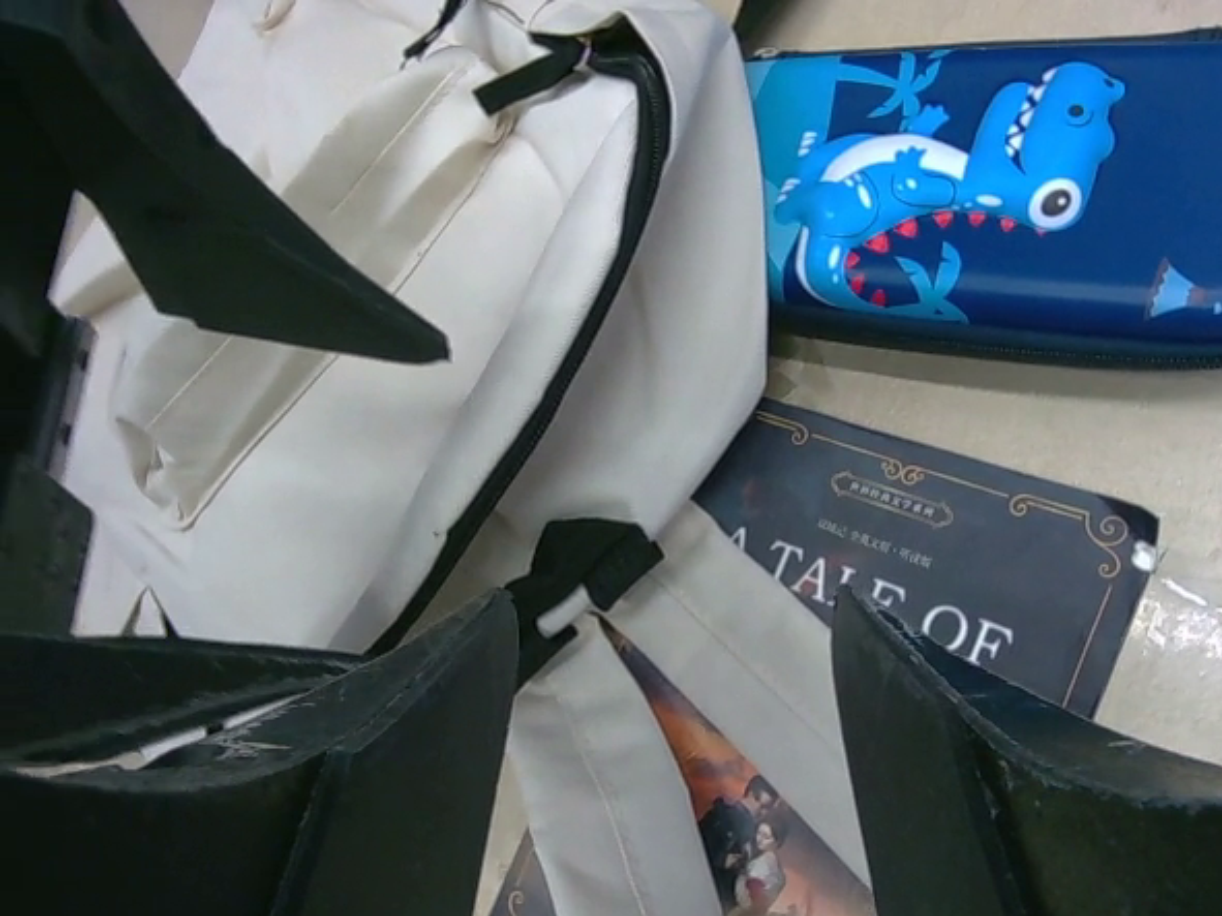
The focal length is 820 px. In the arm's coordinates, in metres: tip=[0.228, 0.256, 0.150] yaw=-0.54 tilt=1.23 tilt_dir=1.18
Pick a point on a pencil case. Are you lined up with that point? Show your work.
Pencil case: at (1096, 201)
Spot straight below the gripper: (815, 673)
Offset right in the picture ≈ 0.095 m
Offset up in the picture ≈ 0.126 m
Picture right, in the arm's axes = (cos(yaw), sin(yaw)) = (cos(-0.54), sin(-0.54)) = (0.858, -0.514)
Picture up, in the arm's axes = (-sin(yaw), cos(yaw)) = (0.514, 0.858)
Move = offset right * picture right + offset up * picture up = 0.095 * (0.858, -0.514) + 0.126 * (0.514, 0.858) = (0.146, 0.059) m
Target = tip + move = (0.228, 0.256) + (0.146, 0.059) = (0.374, 0.315) m
Distance to move = sqrt(0.146^2 + 0.059^2) = 0.157 m
Lined up (within 0.02 m)? 0.157 >= 0.02, so no
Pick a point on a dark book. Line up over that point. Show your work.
Dark book: at (1022, 569)
Spot straight below the gripper: (815, 673)
Offset right in the picture ≈ 0.061 m
Offset up in the picture ≈ 0.026 m
Picture right, in the arm's axes = (cos(yaw), sin(yaw)) = (cos(-0.54), sin(-0.54)) = (0.858, -0.514)
Picture up, in the arm's axes = (-sin(yaw), cos(yaw)) = (0.514, 0.858)
Move = offset right * picture right + offset up * picture up = 0.061 * (0.858, -0.514) + 0.026 * (0.514, 0.858) = (0.066, -0.009) m
Target = tip + move = (0.228, 0.256) + (0.066, -0.009) = (0.294, 0.247) m
Distance to move = sqrt(0.066^2 + (-0.009)^2) = 0.067 m
Already lined up (within 0.02 m)? 0.067 >= 0.02, so no
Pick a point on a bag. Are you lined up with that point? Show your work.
Bag: at (544, 185)
Spot straight below the gripper: (815, 673)
Offset right in the picture ≈ -0.083 m
Offset up in the picture ≈ 0.179 m
Picture right, in the arm's axes = (cos(yaw), sin(yaw)) = (cos(-0.54), sin(-0.54)) = (0.858, -0.514)
Picture up, in the arm's axes = (-sin(yaw), cos(yaw)) = (0.514, 0.858)
Move = offset right * picture right + offset up * picture up = -0.083 * (0.858, -0.514) + 0.179 * (0.514, 0.858) = (0.021, 0.196) m
Target = tip + move = (0.228, 0.256) + (0.021, 0.196) = (0.249, 0.452) m
Distance to move = sqrt(0.021^2 + 0.196^2) = 0.197 m
Lined up (within 0.02 m)? 0.197 >= 0.02, so no
